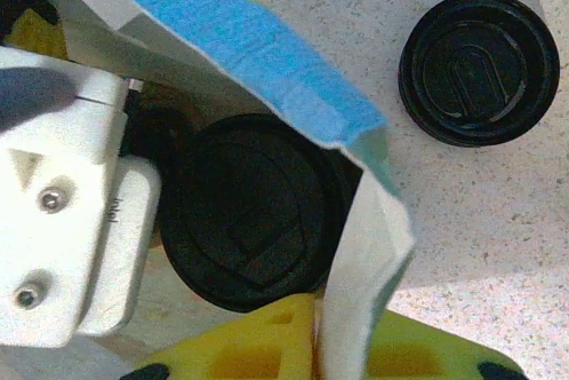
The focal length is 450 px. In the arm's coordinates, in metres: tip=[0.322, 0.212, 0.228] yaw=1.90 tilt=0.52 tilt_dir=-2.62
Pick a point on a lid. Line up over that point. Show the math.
Lid: pixel (480, 65)
Where the gripper would land: (344, 244)
Offset right in the image ≈ 0.080 m
Offset up in the image ≈ 0.094 m
Image right, in the arm's axes = (cos(yaw), sin(yaw)) = (cos(1.90), sin(1.90)) = (-0.323, 0.946)
Image up, in the arm's axes = (-sin(yaw), cos(yaw)) = (-0.946, -0.323)
Move = offset right · image right + offset up · image up = 0.080 · (-0.323, 0.946) + 0.094 · (-0.946, -0.323) = (-0.115, 0.045) m
New position = tip + move = (0.322, 0.212) + (-0.115, 0.045) = (0.207, 0.257) m
Length of the move = √((-0.115)² + 0.045²) = 0.123 m
Already lined up (within 0.02 m)? 0.123 ≥ 0.02, so no
